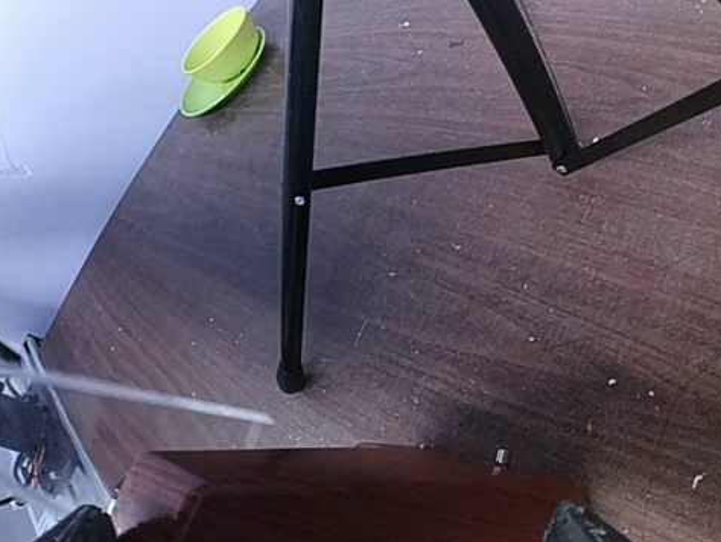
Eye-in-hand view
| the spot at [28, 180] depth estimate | 60.6 centimetres |
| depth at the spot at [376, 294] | 34.4 centimetres |
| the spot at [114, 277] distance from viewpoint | 56.9 centimetres |
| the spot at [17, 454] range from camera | 50.8 centimetres |
